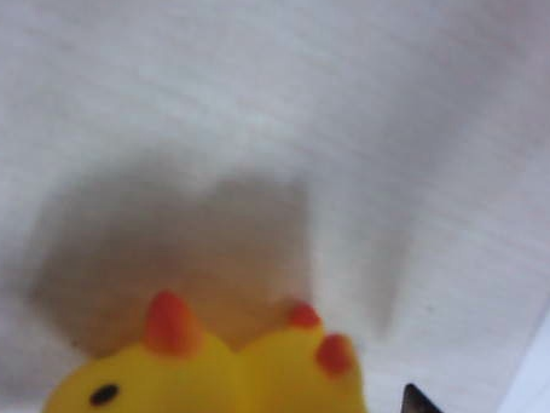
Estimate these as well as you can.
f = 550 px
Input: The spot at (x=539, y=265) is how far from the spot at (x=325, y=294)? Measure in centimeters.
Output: Just about 4.2 cm.
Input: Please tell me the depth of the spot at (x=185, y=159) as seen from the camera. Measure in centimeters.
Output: It's 8.1 cm away.
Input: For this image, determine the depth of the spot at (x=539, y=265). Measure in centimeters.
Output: Close to 11.1 cm.
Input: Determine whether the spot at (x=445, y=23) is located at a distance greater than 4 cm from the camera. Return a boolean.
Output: true
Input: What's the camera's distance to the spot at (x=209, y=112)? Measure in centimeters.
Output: I'd estimate 7.7 cm.
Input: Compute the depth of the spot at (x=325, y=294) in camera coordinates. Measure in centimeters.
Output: 10.6 cm from the camera.
